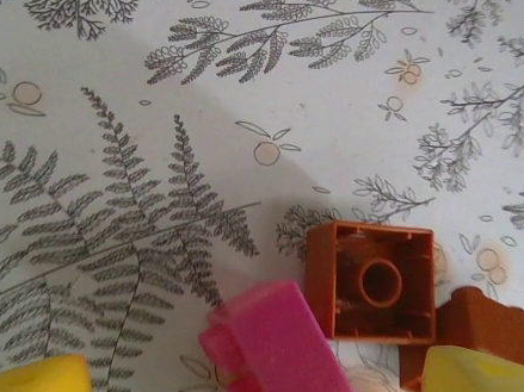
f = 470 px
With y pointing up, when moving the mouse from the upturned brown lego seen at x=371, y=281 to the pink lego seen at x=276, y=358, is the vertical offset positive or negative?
Negative
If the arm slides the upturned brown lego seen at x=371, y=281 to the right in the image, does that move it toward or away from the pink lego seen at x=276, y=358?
Away from
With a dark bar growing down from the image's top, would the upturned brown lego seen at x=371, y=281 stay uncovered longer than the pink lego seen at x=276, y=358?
No
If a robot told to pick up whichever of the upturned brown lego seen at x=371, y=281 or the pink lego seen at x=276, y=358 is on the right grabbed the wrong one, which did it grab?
The pink lego
